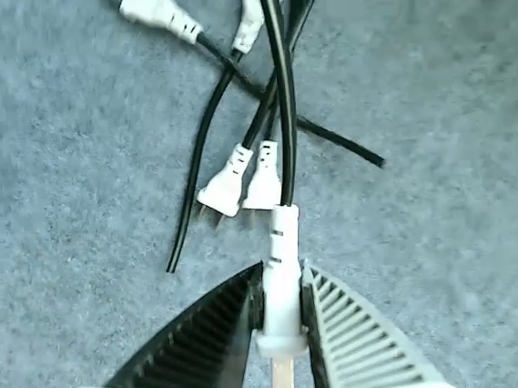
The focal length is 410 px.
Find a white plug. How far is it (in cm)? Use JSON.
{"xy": [264, 193], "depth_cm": 23.6}
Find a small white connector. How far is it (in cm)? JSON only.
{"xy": [165, 14], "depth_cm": 21.4}
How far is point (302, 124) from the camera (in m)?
0.235
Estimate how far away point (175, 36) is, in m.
0.221
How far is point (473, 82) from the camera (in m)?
0.236
